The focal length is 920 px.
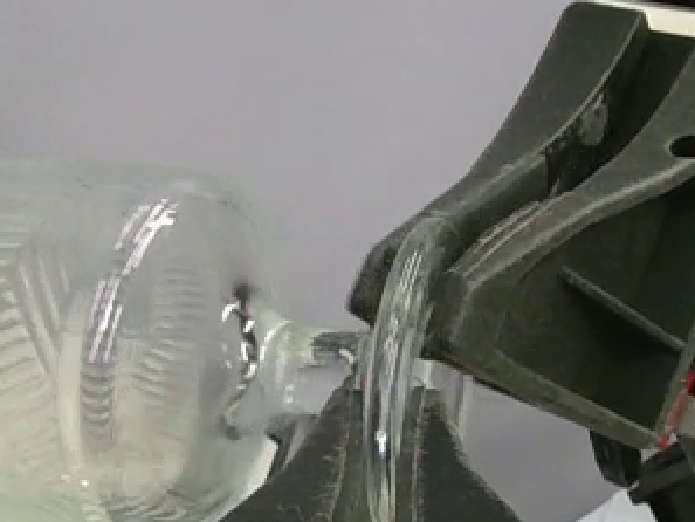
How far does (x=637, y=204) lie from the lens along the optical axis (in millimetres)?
178

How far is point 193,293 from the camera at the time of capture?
6.07 inches

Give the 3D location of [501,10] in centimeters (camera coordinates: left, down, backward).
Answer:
(-11.0, -17.6, -64.5)

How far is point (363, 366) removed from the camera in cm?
14.2

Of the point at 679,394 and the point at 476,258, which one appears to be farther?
the point at 679,394

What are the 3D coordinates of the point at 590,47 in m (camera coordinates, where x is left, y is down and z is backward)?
(-0.061, -0.053, -0.224)

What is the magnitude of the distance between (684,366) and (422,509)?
0.369 ft

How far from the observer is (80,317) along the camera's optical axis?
0.142m

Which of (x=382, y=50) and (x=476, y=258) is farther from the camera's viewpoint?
(x=382, y=50)

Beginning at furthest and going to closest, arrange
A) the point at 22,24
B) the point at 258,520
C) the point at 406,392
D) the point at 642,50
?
the point at 22,24
the point at 642,50
the point at 406,392
the point at 258,520

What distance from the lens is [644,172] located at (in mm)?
181

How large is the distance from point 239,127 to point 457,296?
61.1 centimetres

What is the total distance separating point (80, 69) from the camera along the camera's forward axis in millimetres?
740

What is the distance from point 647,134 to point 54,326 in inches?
4.90

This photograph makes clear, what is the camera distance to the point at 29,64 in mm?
748

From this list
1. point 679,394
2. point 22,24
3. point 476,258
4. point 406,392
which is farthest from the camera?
point 22,24

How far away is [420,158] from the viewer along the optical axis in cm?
71.7

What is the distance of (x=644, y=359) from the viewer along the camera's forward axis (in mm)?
183

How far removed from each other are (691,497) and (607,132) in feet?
1.303

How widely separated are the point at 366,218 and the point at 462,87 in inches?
5.52

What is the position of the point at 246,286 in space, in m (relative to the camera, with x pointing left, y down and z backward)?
(0.017, 0.005, -0.164)

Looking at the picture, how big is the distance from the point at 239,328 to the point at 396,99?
55.7cm
